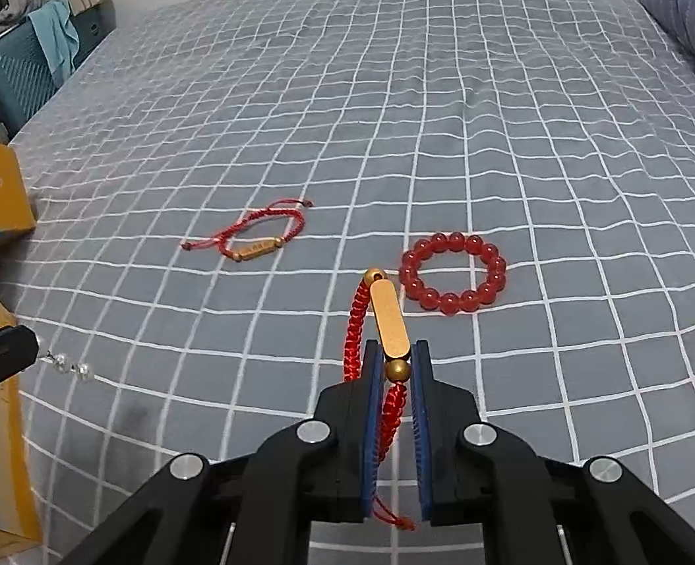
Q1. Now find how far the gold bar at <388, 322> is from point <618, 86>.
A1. 22.1in.

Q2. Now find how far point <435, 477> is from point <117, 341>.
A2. 11.6in.

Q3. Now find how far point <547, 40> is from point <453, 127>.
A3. 14.2in.

